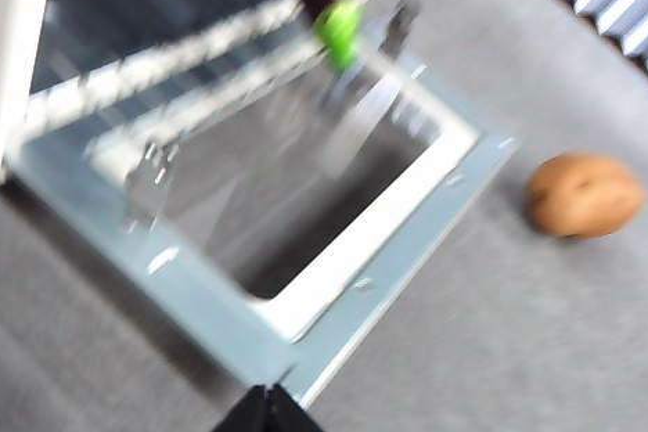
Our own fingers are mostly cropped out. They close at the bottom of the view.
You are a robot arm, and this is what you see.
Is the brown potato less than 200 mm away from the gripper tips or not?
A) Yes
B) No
B) No
